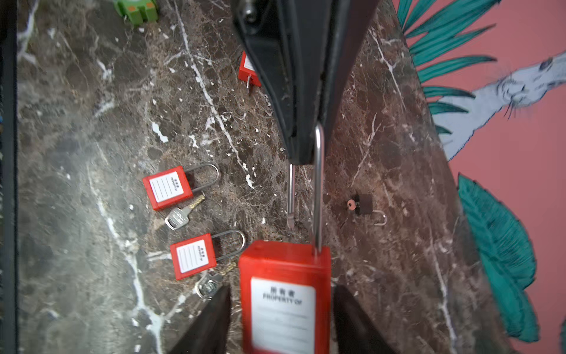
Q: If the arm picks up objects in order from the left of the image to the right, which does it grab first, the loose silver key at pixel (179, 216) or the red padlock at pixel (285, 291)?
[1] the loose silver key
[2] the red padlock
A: [1] the loose silver key
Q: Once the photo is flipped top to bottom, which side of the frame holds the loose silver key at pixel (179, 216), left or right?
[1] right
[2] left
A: [2] left
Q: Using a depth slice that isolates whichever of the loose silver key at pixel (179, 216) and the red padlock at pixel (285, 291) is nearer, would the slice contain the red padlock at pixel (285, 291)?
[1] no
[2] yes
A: [2] yes
